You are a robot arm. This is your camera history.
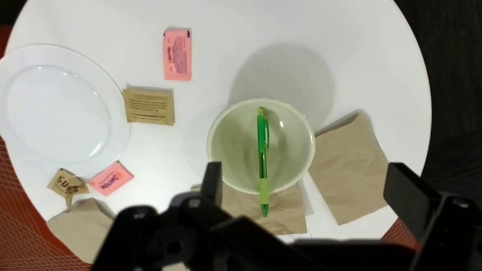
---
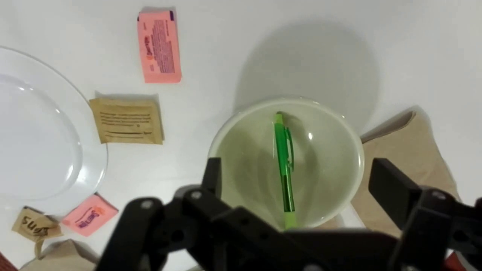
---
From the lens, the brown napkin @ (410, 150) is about 297 millimetres away.
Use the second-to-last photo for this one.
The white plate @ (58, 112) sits 408 millimetres from the camera.
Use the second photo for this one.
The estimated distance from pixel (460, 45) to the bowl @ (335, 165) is 159 millimetres.
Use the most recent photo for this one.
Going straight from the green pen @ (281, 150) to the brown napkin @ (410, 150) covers 152 millimetres.
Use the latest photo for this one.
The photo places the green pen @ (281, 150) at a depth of 251 millimetres.
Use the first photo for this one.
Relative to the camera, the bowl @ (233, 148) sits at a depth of 415 millimetres.
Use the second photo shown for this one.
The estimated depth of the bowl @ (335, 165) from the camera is 263 millimetres.
